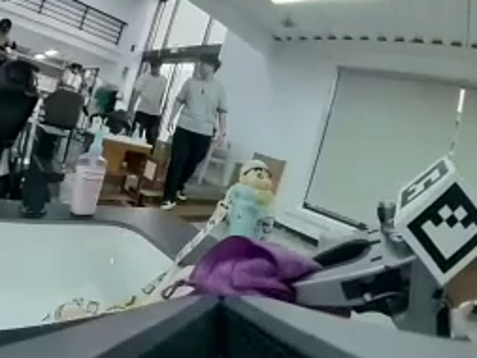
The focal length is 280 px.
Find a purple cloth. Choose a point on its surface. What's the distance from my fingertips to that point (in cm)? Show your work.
Where the fingertips would meet: pixel (230, 289), depth ≈ 11.0 cm
Purple cloth: pixel (240, 266), depth ≈ 25.6 cm
Forward = object depth - fingertip depth = 25.6 - 11.0 = 14.6 cm
Right of the fingertips ≈ 1.9 cm
Down from the fingertips ≈ 4.8 cm
Distance = √(forward² + right² + down²) = √(14.6² + 1.9² + 4.8²) = 15.5 cm
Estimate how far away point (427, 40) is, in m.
2.89
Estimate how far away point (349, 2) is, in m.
2.79
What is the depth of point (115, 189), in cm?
313.1
